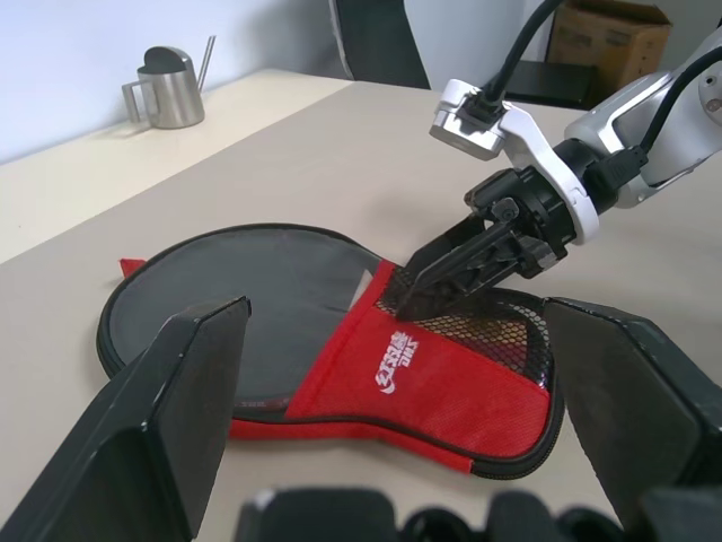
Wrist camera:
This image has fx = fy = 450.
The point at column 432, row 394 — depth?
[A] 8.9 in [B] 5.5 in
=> A
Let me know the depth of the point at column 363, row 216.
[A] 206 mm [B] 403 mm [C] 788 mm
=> B
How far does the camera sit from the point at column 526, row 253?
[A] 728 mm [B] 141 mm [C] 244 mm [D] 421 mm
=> C
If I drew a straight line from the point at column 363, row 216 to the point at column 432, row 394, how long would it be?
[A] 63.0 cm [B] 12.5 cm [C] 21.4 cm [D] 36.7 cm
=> C
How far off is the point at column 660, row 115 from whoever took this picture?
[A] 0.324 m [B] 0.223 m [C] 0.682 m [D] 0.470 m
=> B
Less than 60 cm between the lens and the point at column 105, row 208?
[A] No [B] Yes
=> B
